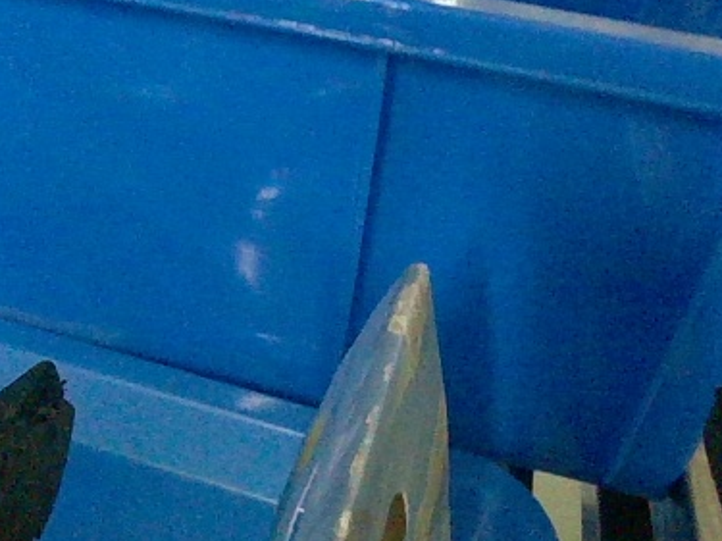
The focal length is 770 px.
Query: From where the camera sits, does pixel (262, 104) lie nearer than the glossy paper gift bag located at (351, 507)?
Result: No
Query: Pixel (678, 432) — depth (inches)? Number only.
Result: 10.6
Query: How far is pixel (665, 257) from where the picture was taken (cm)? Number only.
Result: 22.9
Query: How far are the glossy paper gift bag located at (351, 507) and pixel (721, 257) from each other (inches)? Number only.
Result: 6.4
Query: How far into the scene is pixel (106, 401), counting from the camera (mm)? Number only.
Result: 293
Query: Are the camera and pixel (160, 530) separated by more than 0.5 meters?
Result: No
